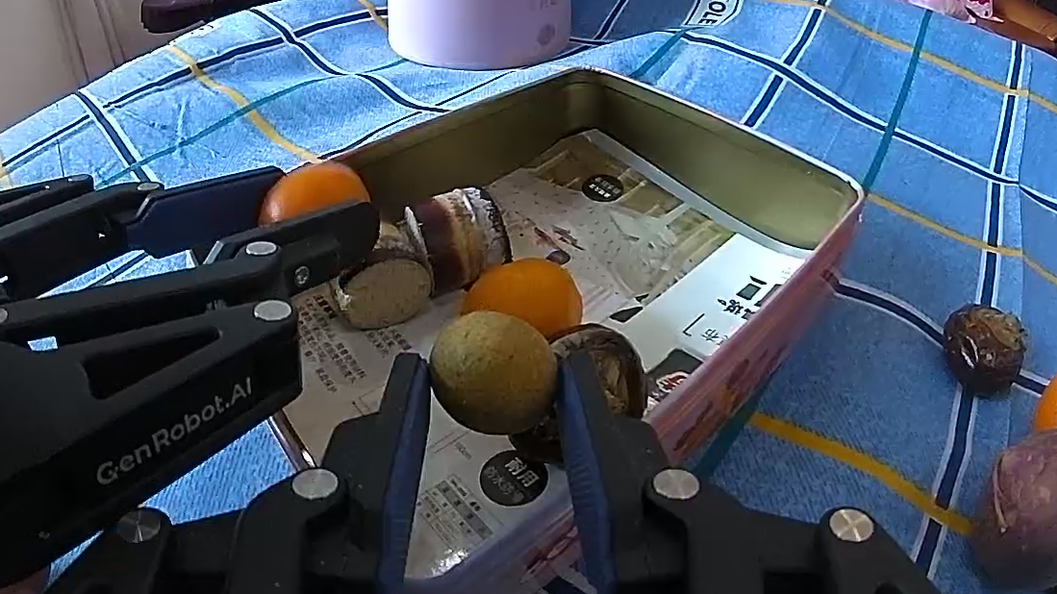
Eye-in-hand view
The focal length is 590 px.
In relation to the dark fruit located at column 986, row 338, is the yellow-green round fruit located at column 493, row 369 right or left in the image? Left.
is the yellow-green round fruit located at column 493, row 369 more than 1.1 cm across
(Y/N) Y.
